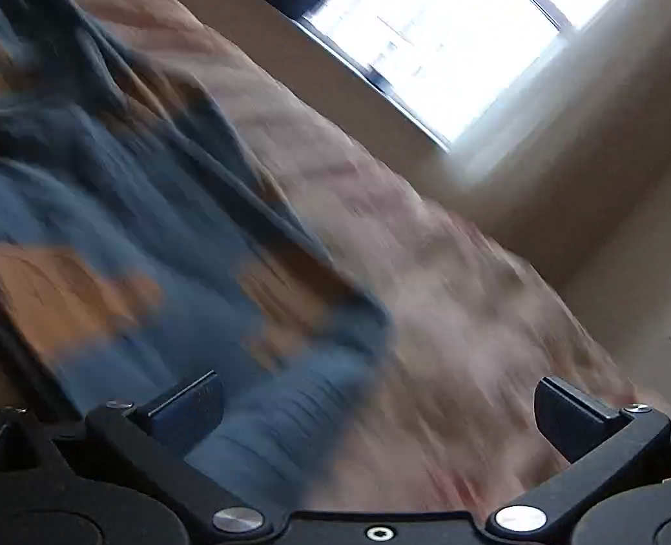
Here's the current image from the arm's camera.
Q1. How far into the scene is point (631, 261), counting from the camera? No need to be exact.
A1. Point (631, 261) sits about 52 in away.

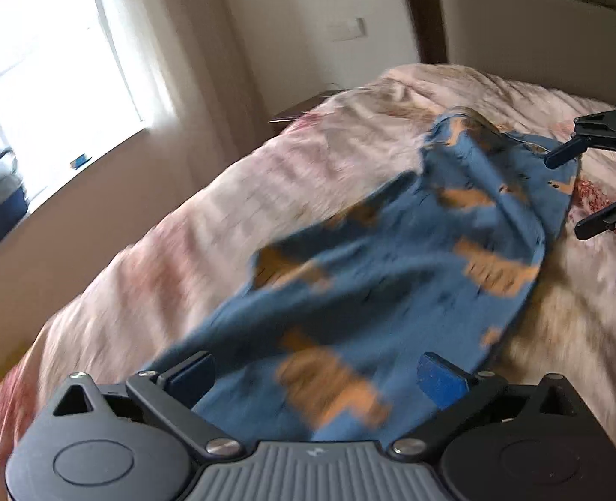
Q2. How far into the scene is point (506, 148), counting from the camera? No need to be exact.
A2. Point (506, 148) sits about 14 in away.

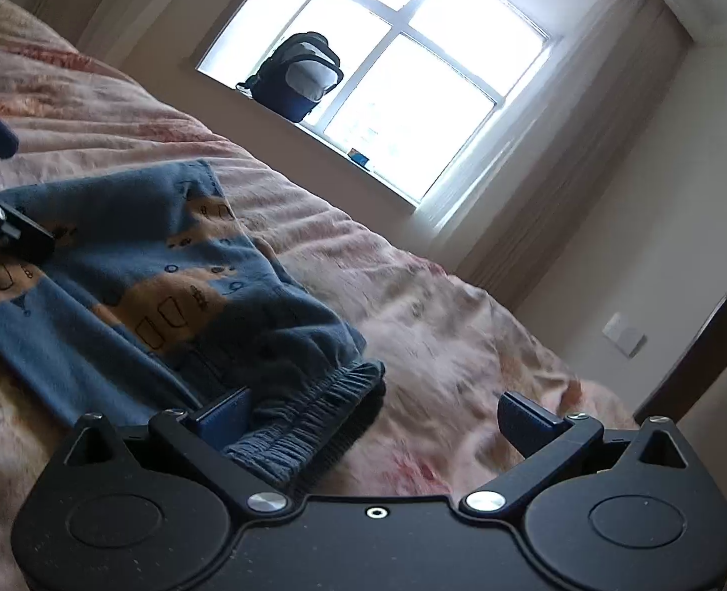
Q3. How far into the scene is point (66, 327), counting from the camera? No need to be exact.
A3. Point (66, 327) sits about 4 in away.

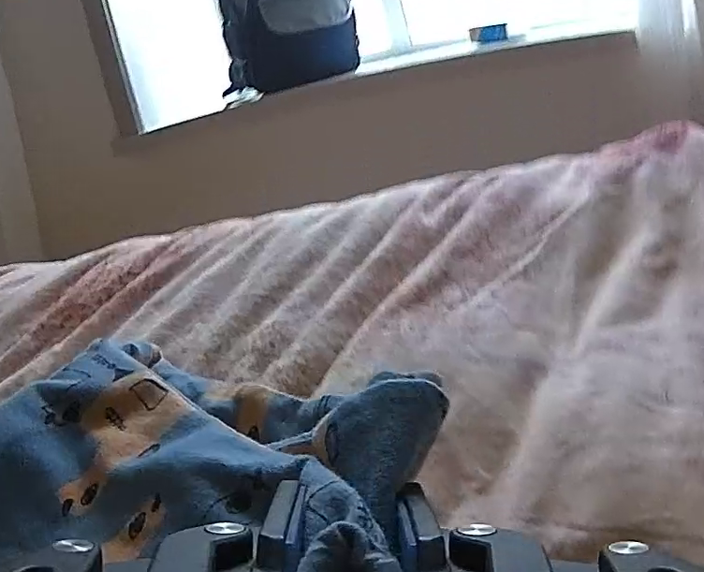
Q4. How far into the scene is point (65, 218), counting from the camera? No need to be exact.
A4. Point (65, 218) sits about 72 in away.

